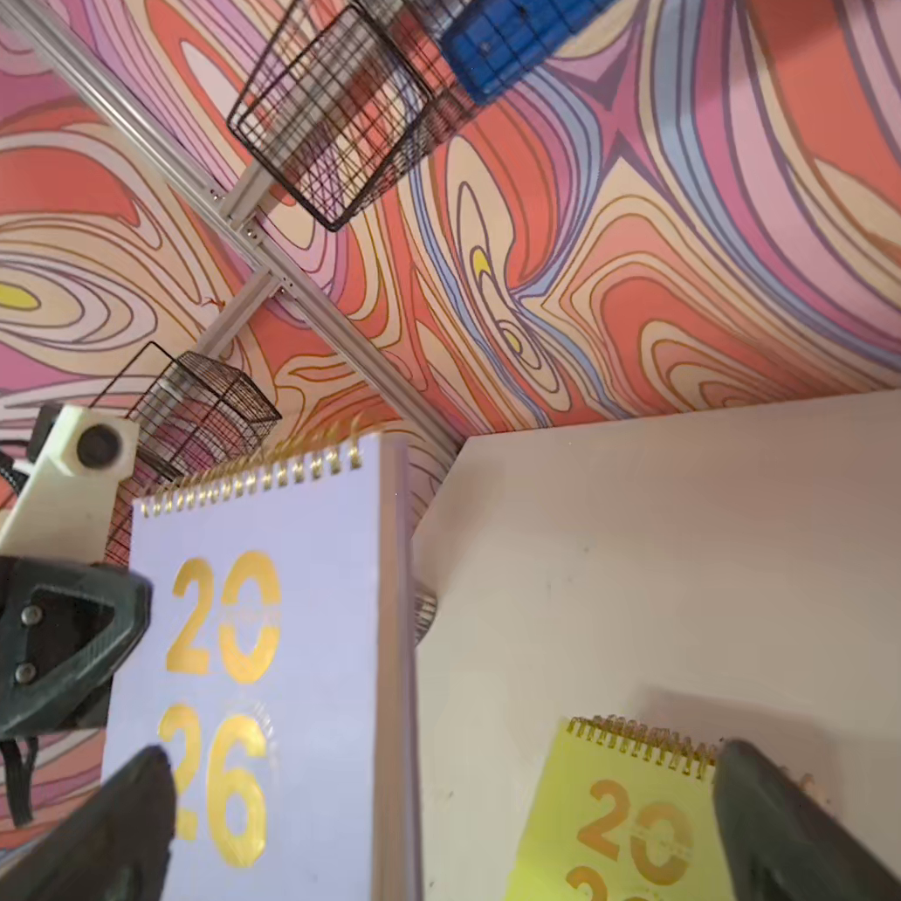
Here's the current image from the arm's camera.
What would it take, sideways and vertically, for the arm to point at the yellow-green calendar? Roughly is fine. Answer in a sentence.
Answer: The planar move that aligns the end effector with the yellow-green calendar is 9 cm right and 27 cm down.
how much further does the gripper need to advance to be level with the yellow-green calendar
Roughly is fine. Answer in a sentence.
Answer: Along where the gripper points, the separation between its tips and the yellow-green calendar is 12 cm.
